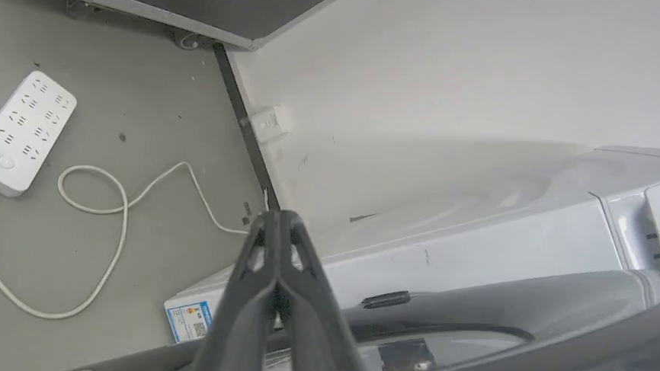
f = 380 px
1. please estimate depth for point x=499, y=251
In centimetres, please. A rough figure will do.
In this image, the depth of point x=499, y=251 is roughly 55 centimetres.
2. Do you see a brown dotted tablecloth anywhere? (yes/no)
no
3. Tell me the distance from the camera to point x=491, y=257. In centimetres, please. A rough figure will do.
The distance from the camera to point x=491, y=257 comes out to 56 centimetres.
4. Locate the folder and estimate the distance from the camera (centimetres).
I can't tell, because I don't see any folder.
